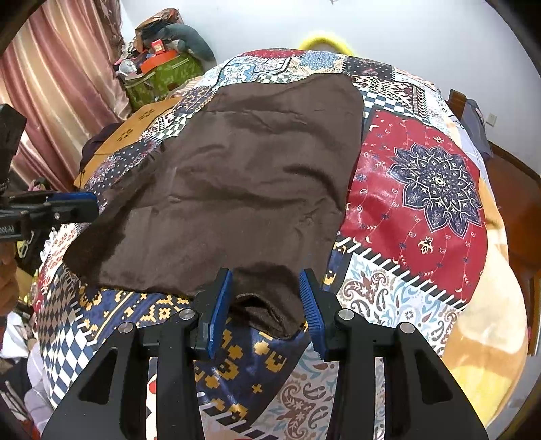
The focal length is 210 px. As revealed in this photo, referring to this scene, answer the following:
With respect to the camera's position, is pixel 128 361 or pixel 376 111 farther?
pixel 376 111

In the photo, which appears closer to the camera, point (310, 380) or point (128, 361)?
point (128, 361)

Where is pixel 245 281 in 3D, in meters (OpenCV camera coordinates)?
(-0.012, 0.038, 0.134)

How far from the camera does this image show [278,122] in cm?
22.0

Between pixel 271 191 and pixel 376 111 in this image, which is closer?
pixel 271 191

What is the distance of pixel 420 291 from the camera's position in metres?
0.128

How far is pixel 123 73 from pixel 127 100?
271mm

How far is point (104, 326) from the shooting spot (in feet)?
0.367

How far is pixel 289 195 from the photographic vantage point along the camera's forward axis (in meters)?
0.173

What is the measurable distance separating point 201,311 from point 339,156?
6.51 inches

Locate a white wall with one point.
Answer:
[388, 26]

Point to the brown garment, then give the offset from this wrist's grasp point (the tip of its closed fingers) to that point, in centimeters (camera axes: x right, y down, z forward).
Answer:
[243,182], offset (-1.9, -7.4, 5.8)

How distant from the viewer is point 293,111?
23.5 cm

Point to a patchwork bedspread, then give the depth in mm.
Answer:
(422, 189), 141 mm

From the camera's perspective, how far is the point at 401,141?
18.8 centimetres

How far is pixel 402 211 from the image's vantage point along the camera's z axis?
143 millimetres

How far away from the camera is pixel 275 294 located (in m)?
0.128

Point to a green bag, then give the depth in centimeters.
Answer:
(162,78), 108.4 centimeters

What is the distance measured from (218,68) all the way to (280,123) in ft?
1.922

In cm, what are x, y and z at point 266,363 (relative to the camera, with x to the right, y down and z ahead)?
(0.2, 8.4, 10.7)

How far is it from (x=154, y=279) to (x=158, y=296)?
0.014m
